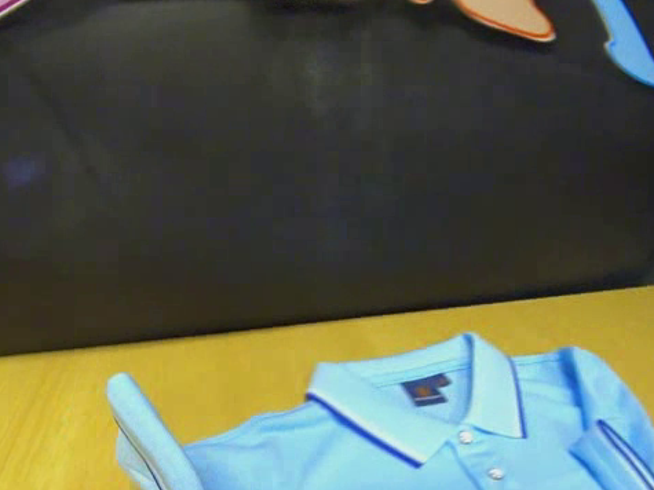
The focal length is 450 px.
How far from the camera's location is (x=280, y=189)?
34.6cm

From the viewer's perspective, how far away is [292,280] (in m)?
0.376

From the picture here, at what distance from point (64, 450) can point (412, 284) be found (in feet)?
1.100

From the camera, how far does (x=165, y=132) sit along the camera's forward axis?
11.96 inches

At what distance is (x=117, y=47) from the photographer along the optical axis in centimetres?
27.1

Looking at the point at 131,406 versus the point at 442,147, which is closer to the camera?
the point at 131,406

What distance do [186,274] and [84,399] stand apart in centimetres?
14.1

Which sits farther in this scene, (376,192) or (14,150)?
(376,192)

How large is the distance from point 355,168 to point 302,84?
0.087 meters

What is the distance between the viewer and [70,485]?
18.3cm

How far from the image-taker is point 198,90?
0.990 ft

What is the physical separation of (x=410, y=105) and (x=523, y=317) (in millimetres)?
262

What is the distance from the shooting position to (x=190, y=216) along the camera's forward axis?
0.330 meters

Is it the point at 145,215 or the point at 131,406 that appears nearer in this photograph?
the point at 131,406

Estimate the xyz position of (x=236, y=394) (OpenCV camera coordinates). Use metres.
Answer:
(-0.062, 0.120, 0.290)

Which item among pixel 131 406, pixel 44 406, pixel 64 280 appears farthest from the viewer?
pixel 64 280

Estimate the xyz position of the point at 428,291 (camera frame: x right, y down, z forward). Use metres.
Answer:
(0.101, 0.046, 0.425)

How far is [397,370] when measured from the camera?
314 mm

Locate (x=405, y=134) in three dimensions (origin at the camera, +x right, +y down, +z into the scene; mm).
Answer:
(70, -108, 364)

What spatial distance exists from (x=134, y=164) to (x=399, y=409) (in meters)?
0.269

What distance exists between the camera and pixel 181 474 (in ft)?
0.405

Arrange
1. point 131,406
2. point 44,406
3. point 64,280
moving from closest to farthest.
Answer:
point 131,406
point 44,406
point 64,280

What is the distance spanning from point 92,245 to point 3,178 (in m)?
0.097
